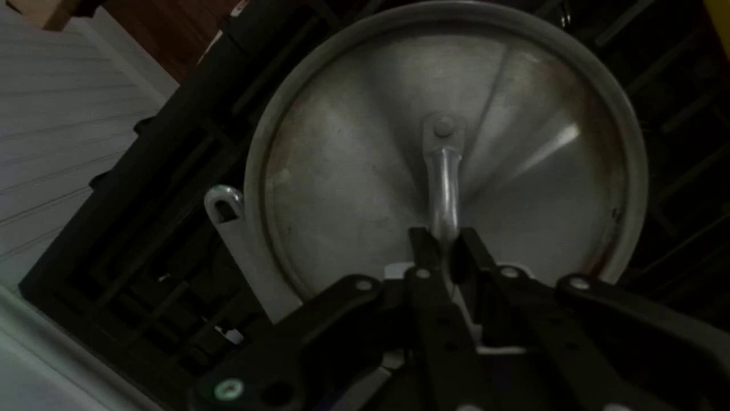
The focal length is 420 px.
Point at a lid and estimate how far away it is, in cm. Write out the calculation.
Position in the image: (353, 172)
Edge pixels: (245, 174), (639, 128)
Apparent size = √((639 - 245)² + (174 - 128)²) = 397 px
True size ≈ 17.9 cm
Distance from the camera = focal length · true size / apparent size = 420 · 17.9 / 397 = 18.9 cm
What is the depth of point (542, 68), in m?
0.182
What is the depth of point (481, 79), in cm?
18.2
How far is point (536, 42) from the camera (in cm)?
17.9
